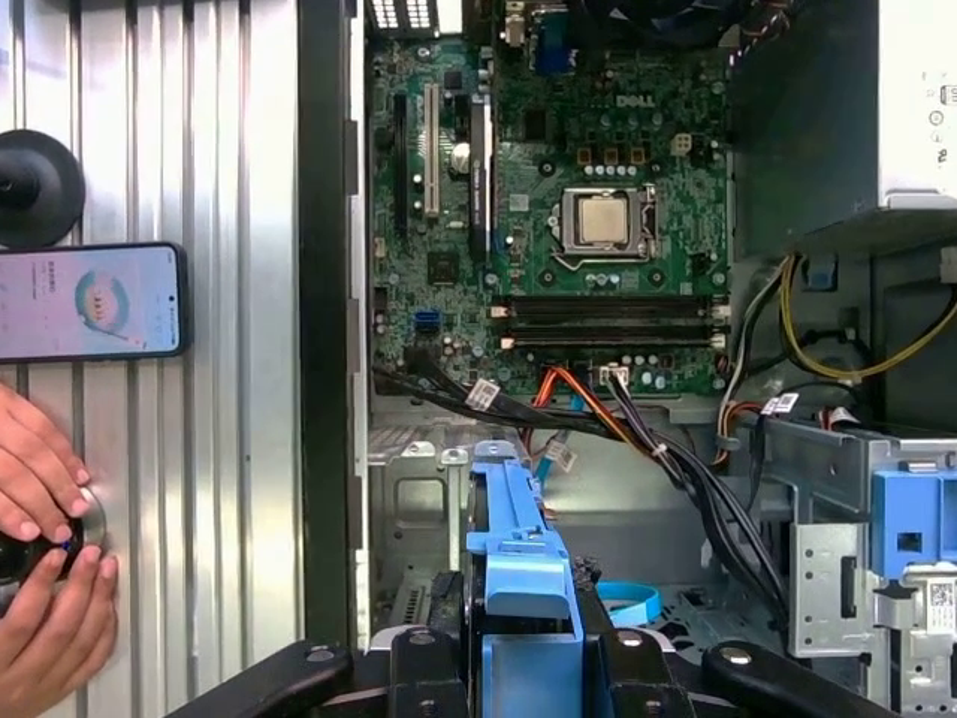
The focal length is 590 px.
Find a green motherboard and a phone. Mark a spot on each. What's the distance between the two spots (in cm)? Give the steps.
Green motherboard: pixel (606, 168), depth ≈ 40.2 cm
Phone: pixel (97, 299), depth ≈ 40.5 cm
Gap in the image plane ≈ 36.2 cm
Depth gap = 40.5 − 40.2 = 0.3 cm
Straight-line distance = √(gap in the image plane² + depth gap²) = √(36.2² + 0.3²) = 36.2 cm
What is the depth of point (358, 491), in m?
0.25
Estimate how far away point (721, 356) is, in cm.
40.5
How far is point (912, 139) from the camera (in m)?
0.27
